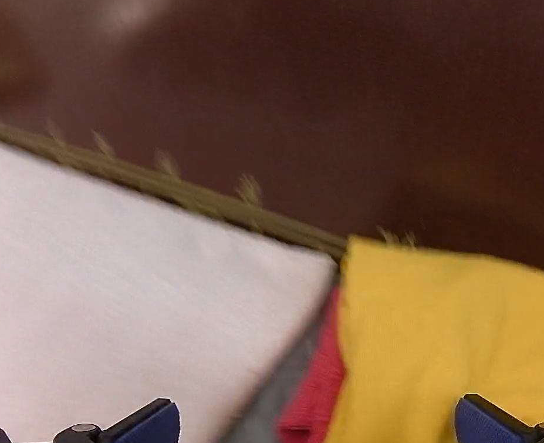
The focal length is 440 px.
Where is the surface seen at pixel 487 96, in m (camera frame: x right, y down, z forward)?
(0.111, -0.071, 0.207)

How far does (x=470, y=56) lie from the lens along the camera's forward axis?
0.201 metres

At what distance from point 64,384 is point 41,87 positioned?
26.8 cm

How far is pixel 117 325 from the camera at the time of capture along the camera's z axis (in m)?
0.249

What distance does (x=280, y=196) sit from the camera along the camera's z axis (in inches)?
11.57

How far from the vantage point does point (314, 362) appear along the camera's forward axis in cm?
21.8

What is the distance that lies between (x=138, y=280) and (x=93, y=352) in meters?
0.062

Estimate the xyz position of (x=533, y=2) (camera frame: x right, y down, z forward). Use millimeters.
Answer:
(126, -118, 172)

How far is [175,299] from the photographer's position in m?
0.267

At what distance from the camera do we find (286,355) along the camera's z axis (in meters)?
0.227

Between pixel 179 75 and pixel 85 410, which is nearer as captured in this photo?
pixel 85 410

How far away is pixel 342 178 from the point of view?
269 millimetres

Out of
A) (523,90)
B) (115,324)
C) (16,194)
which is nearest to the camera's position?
(523,90)

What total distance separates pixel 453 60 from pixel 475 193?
78 mm

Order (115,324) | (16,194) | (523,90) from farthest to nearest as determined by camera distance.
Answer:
(16,194), (115,324), (523,90)

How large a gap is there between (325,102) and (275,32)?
52mm

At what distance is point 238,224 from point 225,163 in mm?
47

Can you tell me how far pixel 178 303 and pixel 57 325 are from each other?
0.261 ft

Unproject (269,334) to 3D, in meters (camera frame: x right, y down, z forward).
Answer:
(-0.002, 0.061, 0.234)

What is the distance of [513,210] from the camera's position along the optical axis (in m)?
0.227

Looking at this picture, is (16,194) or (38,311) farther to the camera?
(16,194)

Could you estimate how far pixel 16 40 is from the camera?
0.336 metres

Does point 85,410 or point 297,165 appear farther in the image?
point 297,165
